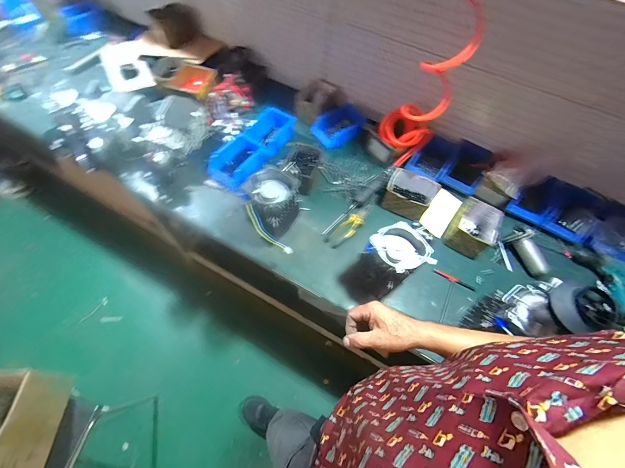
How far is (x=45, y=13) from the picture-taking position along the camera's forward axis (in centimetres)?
121.8

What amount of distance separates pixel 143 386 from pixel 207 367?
1.036 ft

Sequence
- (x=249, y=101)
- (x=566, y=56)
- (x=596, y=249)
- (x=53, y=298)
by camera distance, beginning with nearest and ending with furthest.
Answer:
(x=566, y=56) < (x=596, y=249) < (x=249, y=101) < (x=53, y=298)

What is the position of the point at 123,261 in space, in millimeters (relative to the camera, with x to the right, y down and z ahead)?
(-1087, 159, 1582)

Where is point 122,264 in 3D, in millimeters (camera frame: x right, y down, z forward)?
(-1084, 176, 1566)

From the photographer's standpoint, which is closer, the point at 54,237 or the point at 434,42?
the point at 434,42

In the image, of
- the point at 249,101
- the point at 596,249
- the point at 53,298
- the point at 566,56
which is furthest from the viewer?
the point at 53,298

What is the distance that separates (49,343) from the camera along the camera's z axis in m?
1.372

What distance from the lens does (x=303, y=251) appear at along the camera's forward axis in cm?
85.3

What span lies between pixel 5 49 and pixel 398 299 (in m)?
1.882

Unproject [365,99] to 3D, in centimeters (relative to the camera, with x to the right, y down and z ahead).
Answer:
(21.2, -54.3, 110.9)

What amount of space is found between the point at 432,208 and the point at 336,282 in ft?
1.685

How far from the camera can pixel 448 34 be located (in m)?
0.795

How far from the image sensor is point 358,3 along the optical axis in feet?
2.738

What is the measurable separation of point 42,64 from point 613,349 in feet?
6.039

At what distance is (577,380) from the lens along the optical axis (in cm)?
18.7

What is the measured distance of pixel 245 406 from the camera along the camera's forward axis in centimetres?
122.4

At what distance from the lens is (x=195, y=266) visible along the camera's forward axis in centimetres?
147.0

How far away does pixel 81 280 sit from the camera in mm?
1517

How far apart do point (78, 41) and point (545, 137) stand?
189.0 cm

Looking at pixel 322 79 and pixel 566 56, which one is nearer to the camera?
pixel 566 56

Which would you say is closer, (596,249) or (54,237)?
(596,249)

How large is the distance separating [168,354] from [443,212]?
56.27 inches
